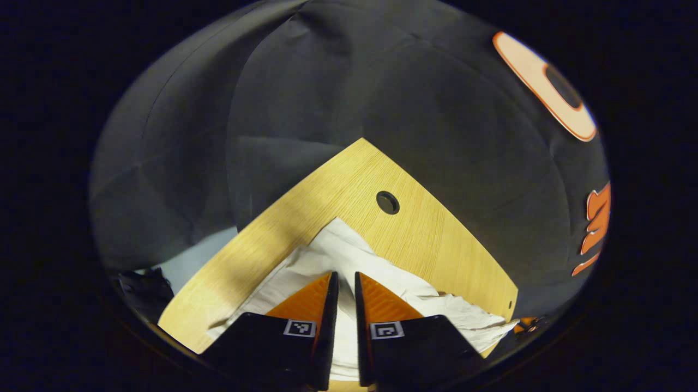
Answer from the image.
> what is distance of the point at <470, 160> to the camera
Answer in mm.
319
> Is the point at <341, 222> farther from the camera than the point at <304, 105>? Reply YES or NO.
NO
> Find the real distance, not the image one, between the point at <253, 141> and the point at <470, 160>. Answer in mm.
525
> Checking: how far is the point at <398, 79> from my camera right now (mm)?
266
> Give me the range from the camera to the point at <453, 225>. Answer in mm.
432
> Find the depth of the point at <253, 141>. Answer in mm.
373
